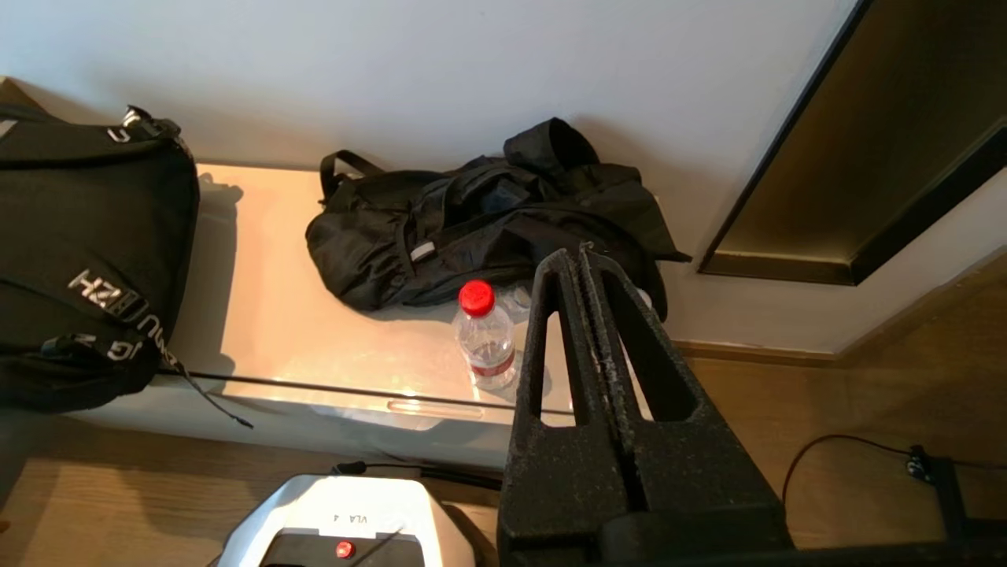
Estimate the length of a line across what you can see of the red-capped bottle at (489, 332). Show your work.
Actual span ~ 6.1 cm
Edge pixels: (459, 344), (513, 323)
Span in the image = sqrt((513 - 459)**2 + (344 - 323)**2) = 58 px
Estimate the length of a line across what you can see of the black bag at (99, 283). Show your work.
Actual span ~ 34.5 cm
Edge pixels: (99, 127), (99, 405)
Span in the image = 405 - 127 = 278 px
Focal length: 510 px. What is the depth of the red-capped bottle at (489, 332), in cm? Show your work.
Depth = focal length * actual span / span in the image = 510 * 6.1 / 58 = 53.6 cm
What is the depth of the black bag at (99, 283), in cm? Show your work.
Depth = focal length * actual span / span in the image = 510 * 34.5 / 278 = 63.3 cm
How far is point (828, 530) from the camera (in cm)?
122.5
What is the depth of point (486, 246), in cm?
59.1
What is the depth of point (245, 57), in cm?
65.5
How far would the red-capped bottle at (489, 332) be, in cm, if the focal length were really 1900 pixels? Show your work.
Depth = focal length * actual span / span in the image = 1900 * 6.1 / 58 = 199.8 cm
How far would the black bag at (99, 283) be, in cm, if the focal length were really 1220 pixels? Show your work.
Depth = focal length * actual span / span in the image = 1220 * 34.5 / 278 = 151.4 cm
